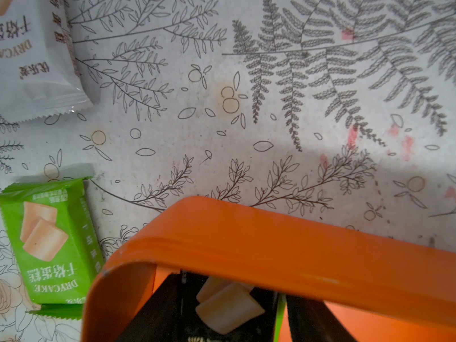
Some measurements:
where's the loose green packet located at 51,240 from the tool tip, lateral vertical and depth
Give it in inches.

Left: 3.9 inches, up: 0.3 inches and forward: 0.6 inches.

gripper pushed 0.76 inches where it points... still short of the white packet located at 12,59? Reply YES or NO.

YES.

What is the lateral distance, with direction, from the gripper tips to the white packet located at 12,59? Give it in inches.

Left: 4.3 inches.

